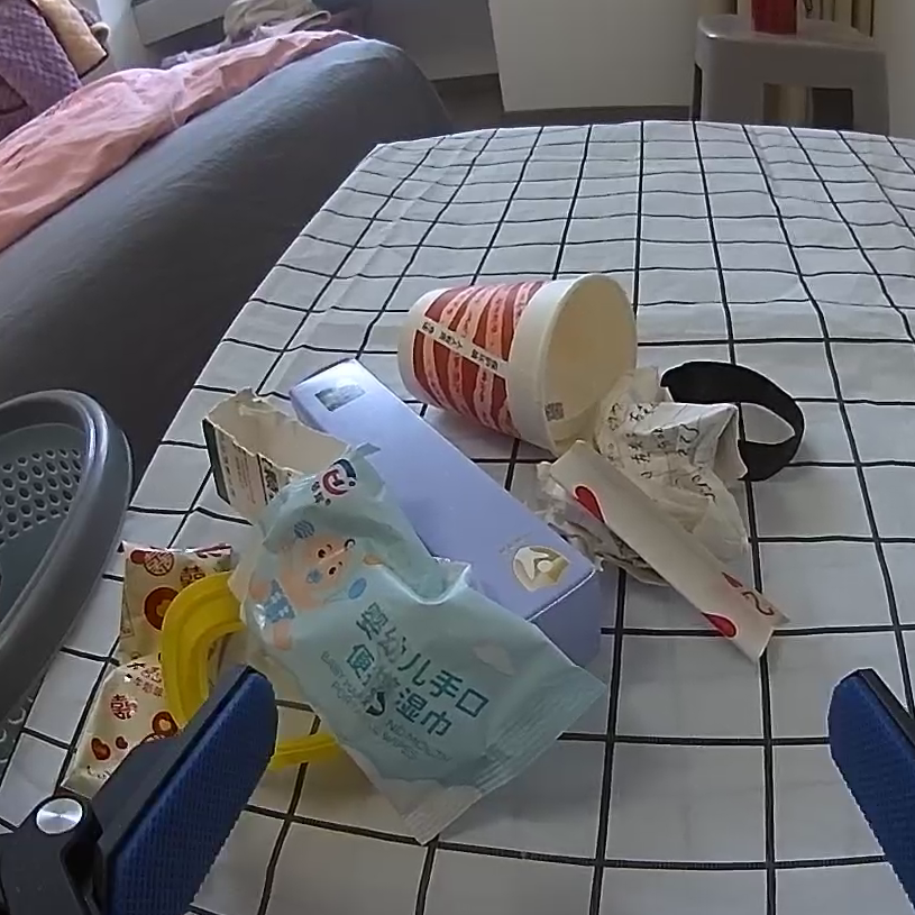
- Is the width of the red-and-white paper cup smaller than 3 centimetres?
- No
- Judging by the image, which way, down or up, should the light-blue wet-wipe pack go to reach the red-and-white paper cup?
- Up
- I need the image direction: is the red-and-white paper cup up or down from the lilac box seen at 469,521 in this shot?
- Up
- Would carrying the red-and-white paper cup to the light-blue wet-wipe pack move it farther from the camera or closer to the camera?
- Closer
